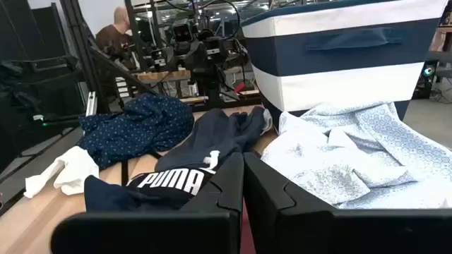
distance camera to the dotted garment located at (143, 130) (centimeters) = 54.8
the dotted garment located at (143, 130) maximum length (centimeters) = 27.3
